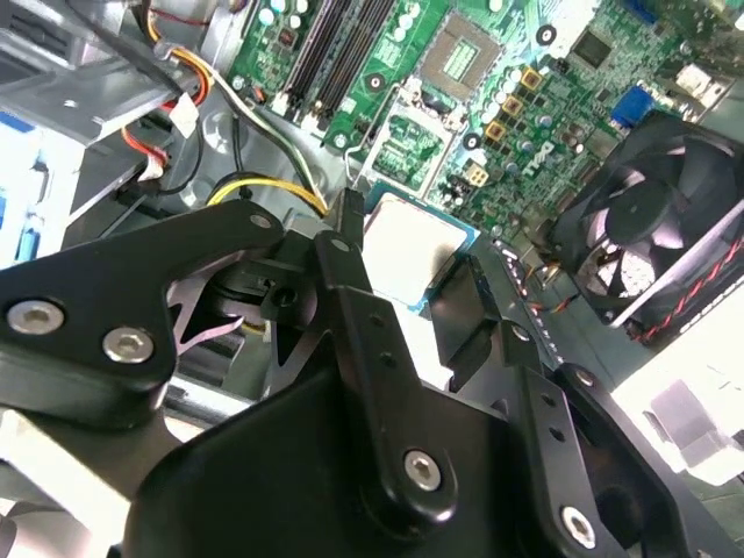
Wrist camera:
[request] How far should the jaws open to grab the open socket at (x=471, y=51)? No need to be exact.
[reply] 0.04 m
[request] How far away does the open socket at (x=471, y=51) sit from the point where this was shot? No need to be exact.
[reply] 0.28 m
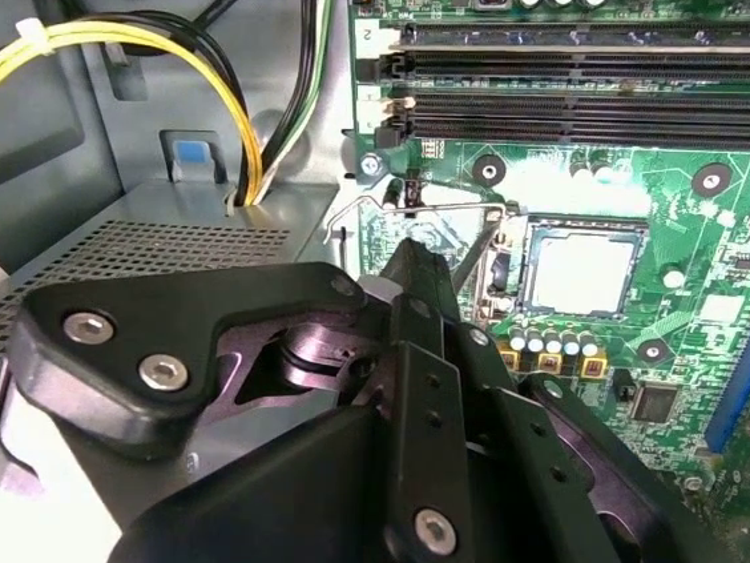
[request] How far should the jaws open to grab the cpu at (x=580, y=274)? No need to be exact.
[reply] 0.04 m
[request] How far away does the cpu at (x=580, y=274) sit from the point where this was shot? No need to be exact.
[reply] 0.20 m
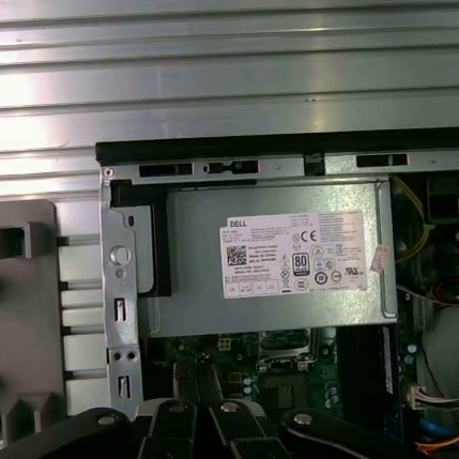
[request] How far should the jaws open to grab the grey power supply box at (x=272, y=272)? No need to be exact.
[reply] 0.07 m
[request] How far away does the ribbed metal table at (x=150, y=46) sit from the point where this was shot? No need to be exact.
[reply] 0.39 m
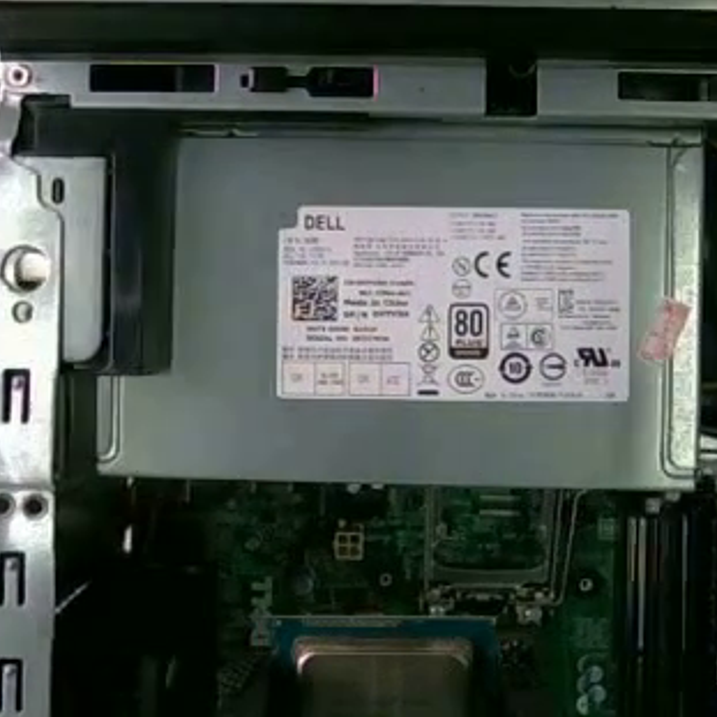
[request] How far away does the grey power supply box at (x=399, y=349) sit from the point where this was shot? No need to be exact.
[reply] 0.20 m
